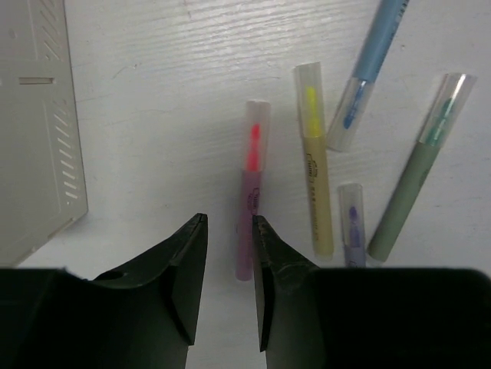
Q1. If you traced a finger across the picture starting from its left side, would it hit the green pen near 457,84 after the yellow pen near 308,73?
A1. Yes

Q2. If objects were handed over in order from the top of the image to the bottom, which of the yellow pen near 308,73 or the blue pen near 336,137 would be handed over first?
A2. The yellow pen

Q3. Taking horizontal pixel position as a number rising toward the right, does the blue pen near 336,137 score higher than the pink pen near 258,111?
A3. Yes

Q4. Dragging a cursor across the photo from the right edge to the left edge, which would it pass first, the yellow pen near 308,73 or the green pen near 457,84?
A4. The green pen

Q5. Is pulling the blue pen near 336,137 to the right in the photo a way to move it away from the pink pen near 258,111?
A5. Yes

